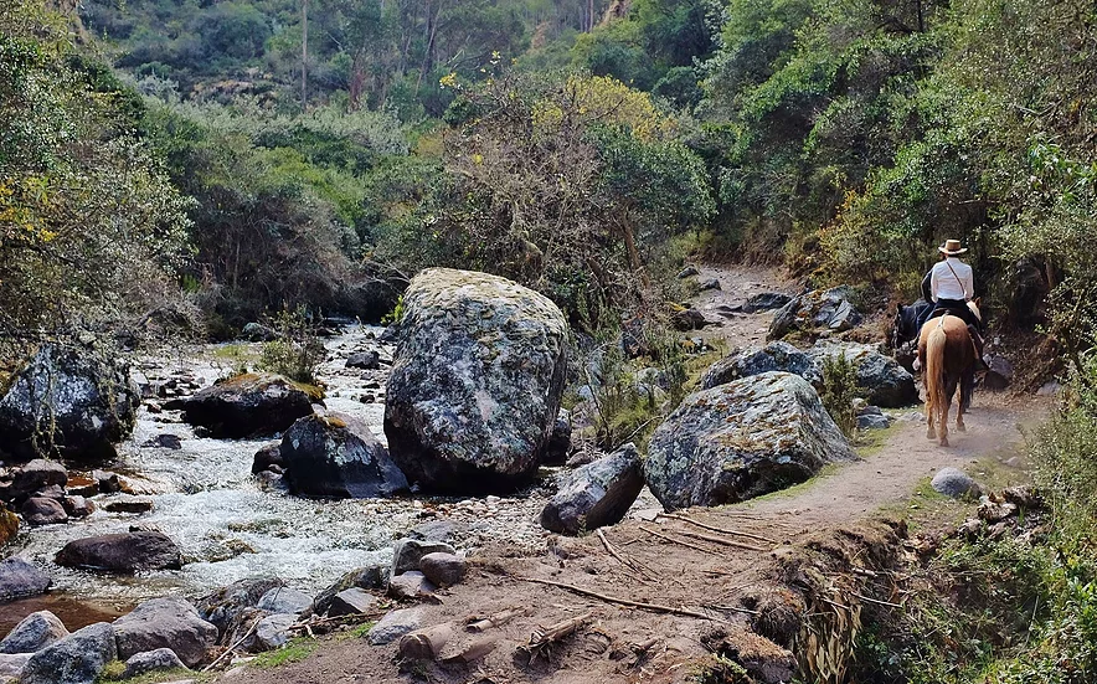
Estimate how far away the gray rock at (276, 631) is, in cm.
585.2
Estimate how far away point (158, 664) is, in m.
5.535
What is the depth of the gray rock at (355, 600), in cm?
593.0
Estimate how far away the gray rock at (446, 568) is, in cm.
594.5
